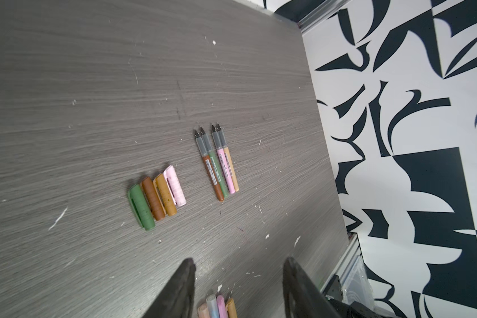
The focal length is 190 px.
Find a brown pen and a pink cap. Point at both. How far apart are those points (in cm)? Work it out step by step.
Brown pen: pixel (200, 141), depth ≈ 32.1 cm
Pink cap: pixel (169, 174), depth ≈ 27.7 cm
Offset across the image ≈ 6.1 cm
Depth offset = 32.1 − 27.7 = 4.4 cm
Straight-line distance = √(offset across the image² + depth offset²) = √(6.1² + 4.4²) = 7.5 cm
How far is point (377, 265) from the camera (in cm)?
68.4
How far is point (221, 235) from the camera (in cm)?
33.4
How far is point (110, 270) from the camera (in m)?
0.227
